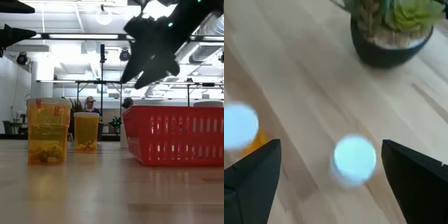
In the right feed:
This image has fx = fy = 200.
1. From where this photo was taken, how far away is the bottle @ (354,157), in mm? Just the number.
170
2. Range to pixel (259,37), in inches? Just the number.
12.3
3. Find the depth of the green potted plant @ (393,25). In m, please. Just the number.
0.242
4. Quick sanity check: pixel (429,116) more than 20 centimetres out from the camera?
yes
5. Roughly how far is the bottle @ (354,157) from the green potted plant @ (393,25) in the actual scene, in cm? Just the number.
16.5
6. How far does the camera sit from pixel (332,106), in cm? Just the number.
26.8
